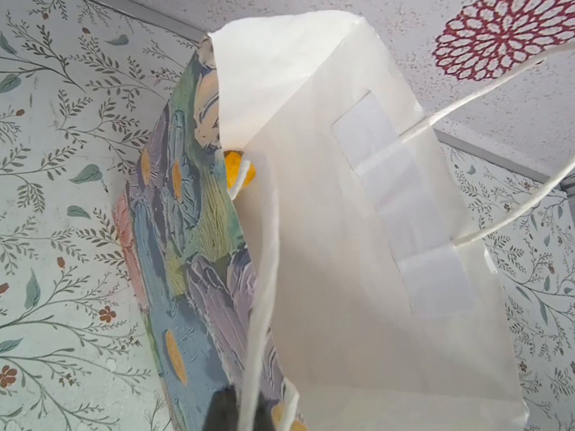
### I'd like to know which is nearer the camera: point column 196, row 116 or point column 506, row 120.
Point column 196, row 116

### I'd like to know which is nearer the camera: point column 54, row 109 or point column 471, row 357.
Point column 471, row 357

### I'd like to know which is nearer the camera: point column 16, row 410 or point column 208, row 318.
Point column 208, row 318

### What's the depth of point column 188, row 290 in this frame?
211 mm

### what is distance between point column 188, row 290 and point column 196, row 116
92 mm

